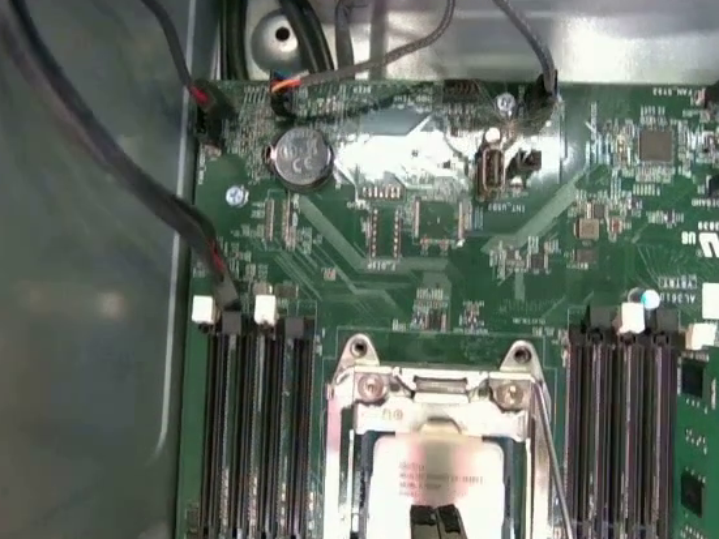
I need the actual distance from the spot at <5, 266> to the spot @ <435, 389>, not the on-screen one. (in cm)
11.9
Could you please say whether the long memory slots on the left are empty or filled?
The memory slots on the left look empty.
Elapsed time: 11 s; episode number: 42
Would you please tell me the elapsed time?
11 s
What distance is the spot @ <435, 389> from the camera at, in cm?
16.4
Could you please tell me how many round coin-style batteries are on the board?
One
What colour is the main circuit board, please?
Green
